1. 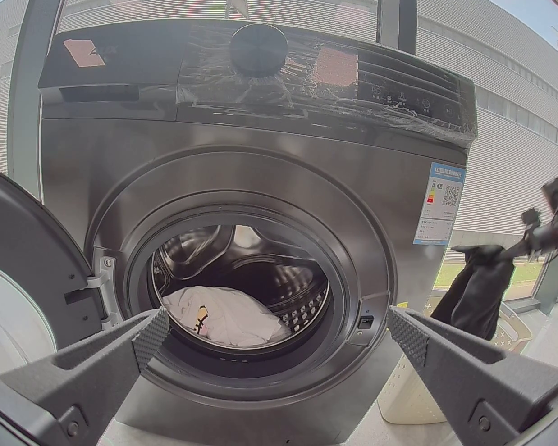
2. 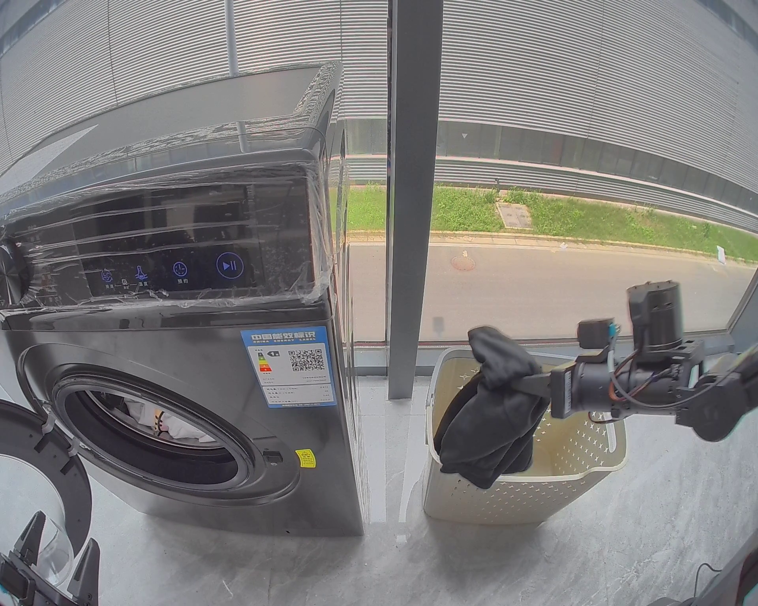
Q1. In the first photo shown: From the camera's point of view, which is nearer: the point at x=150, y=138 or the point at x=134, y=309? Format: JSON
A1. {"result": "point at x=150, y=138"}

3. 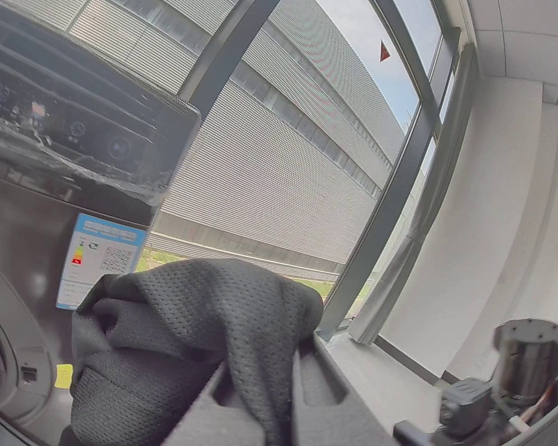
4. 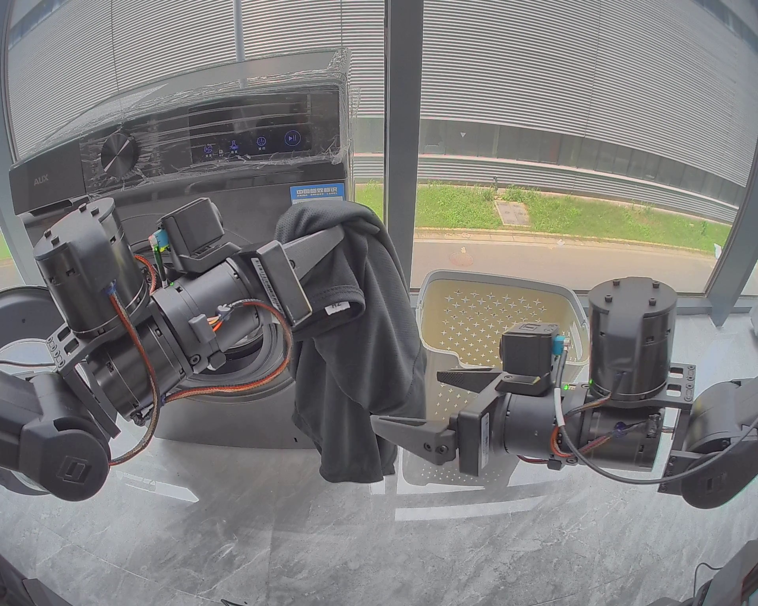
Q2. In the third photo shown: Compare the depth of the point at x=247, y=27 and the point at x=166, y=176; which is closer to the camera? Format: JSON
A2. {"result": "point at x=166, y=176"}

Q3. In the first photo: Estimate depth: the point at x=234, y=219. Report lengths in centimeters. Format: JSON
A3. {"result_cm": 27.3}

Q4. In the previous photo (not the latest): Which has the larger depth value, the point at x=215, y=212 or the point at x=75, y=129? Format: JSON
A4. {"result": "point at x=215, y=212"}

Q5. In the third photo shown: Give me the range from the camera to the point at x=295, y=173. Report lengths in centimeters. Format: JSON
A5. {"result_cm": 99.8}

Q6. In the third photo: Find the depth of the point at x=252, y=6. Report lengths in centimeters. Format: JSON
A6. {"result_cm": 54.1}

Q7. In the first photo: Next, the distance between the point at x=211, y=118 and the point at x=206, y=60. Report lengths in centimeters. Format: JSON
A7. {"result_cm": 5.9}

